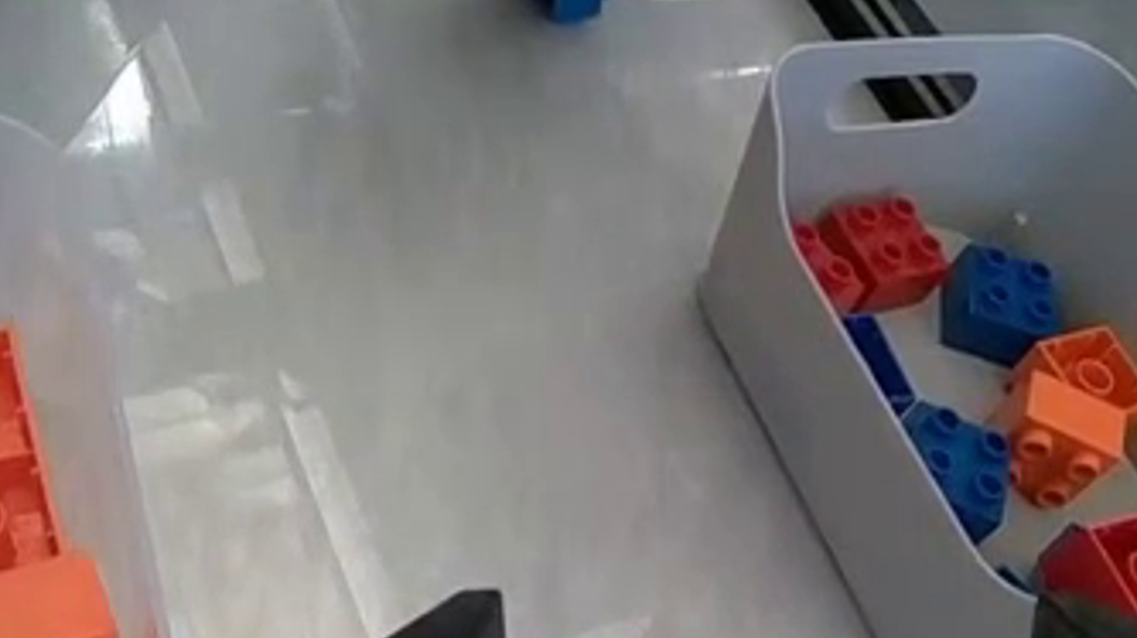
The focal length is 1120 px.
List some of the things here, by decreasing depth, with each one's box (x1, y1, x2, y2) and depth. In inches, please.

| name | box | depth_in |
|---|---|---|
| blue toy brick | [939, 242, 1062, 365] | 14.3 |
| orange toy brick | [816, 198, 949, 314] | 14.0 |
| orange toy brick | [792, 225, 867, 314] | 13.5 |
| blue toy brick | [843, 314, 915, 413] | 13.0 |
| orange toy brick | [994, 372, 1127, 508] | 12.7 |
| blue toy brick | [901, 403, 1011, 542] | 12.5 |

